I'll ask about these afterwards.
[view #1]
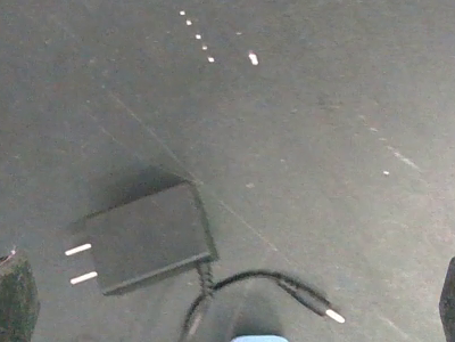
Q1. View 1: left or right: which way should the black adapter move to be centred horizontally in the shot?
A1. right

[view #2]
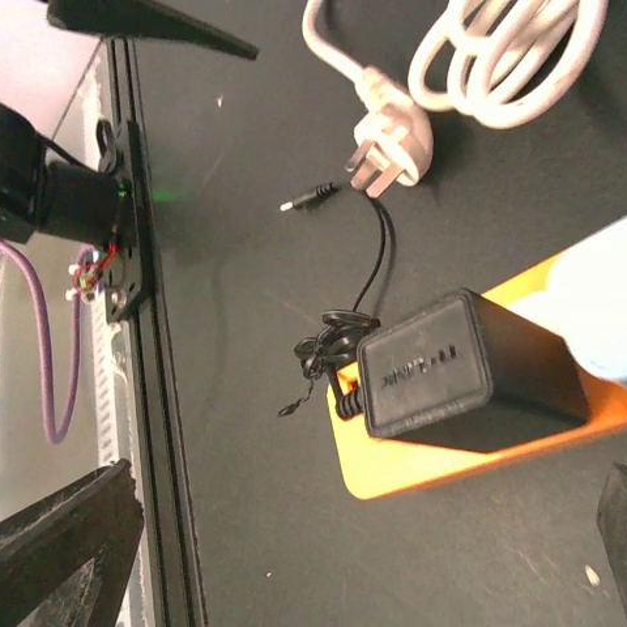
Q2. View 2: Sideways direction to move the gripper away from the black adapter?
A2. left

